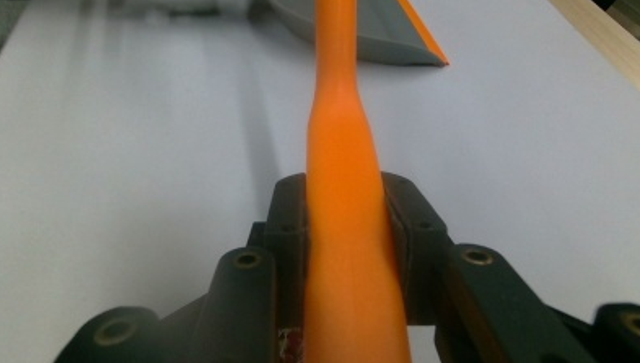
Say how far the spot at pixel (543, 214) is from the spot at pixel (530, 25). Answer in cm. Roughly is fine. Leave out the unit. 23
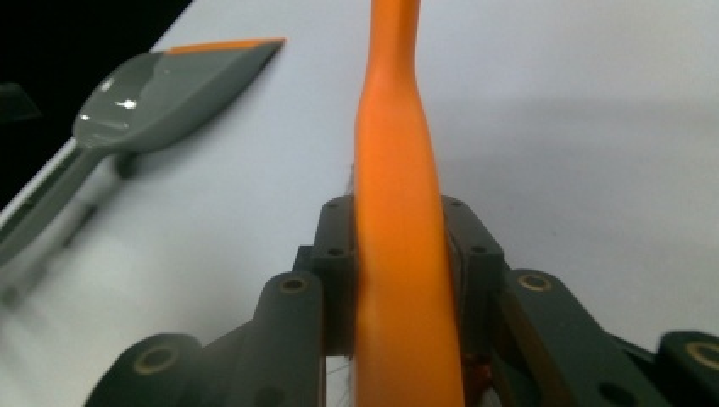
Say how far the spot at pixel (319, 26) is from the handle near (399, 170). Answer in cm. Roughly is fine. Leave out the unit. 25
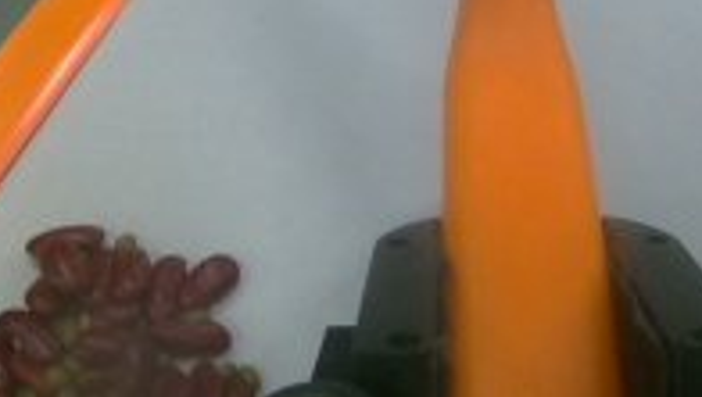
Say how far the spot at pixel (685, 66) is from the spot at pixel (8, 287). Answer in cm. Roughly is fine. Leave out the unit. 18
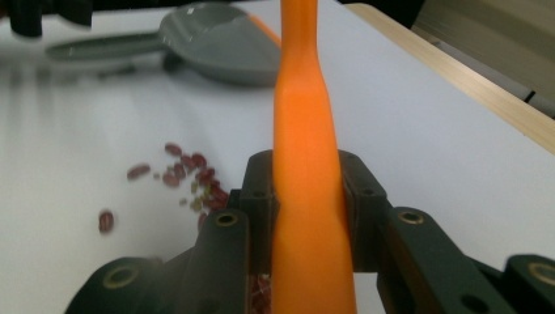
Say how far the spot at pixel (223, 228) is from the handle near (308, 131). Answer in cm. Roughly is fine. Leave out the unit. 4
